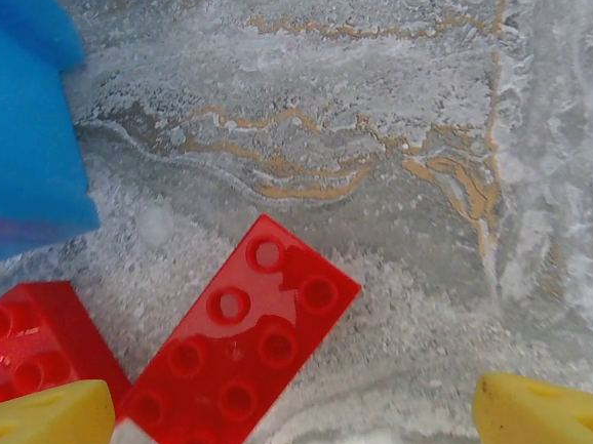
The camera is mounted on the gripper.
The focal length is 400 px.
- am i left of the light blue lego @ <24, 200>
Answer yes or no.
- no
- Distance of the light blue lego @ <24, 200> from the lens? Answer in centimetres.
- About 7.8cm.
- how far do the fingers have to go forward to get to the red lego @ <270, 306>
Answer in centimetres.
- Still 1.3cm.
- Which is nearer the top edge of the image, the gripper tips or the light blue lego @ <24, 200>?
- The light blue lego @ <24, 200> is nearer the top of the image than the gripper tips.
